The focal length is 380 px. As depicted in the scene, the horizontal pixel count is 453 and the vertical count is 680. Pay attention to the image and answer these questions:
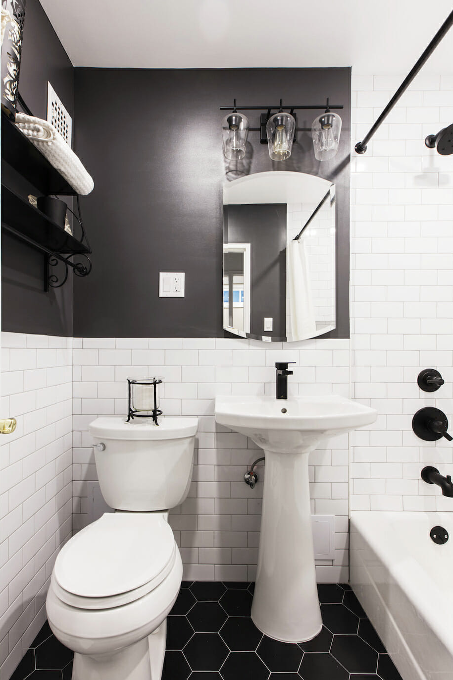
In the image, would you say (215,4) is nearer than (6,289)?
No

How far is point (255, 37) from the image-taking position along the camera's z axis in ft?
5.25

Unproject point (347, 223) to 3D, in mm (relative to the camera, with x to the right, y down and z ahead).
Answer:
(568, -545, 1783)

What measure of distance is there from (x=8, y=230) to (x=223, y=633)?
163 cm

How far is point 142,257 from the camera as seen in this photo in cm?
176

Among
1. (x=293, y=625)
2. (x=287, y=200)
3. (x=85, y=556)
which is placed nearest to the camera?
(x=85, y=556)

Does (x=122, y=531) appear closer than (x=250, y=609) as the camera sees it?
Yes

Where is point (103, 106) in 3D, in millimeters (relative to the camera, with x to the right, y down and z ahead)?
(-578, -1093, 1761)

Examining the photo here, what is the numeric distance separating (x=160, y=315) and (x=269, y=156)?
90 centimetres

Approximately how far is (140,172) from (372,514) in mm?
1914

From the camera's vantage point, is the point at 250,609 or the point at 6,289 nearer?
the point at 6,289

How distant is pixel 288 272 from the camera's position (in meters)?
1.75

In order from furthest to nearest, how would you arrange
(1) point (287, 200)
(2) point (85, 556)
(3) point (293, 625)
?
1. (1) point (287, 200)
2. (3) point (293, 625)
3. (2) point (85, 556)

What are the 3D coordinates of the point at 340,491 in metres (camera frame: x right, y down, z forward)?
(0.53, 0.70, 1.75)

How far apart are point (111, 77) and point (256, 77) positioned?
68 cm

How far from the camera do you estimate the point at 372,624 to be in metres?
1.48

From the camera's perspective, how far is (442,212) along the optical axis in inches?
70.5

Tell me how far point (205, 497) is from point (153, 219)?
52.0 inches

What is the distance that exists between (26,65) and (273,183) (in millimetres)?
1048

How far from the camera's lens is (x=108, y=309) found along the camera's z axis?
5.75 feet

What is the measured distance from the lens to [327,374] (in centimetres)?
176

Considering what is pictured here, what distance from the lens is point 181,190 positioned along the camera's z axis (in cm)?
177

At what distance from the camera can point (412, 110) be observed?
1.80 m
